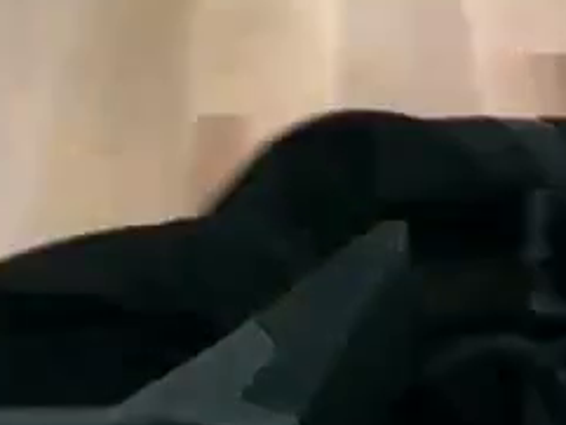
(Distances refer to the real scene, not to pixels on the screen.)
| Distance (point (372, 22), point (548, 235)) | 13.1 centimetres |
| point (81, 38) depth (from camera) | 27.1 centimetres |
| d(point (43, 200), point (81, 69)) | 5.0 centimetres |
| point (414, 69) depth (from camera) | 24.9 centimetres |
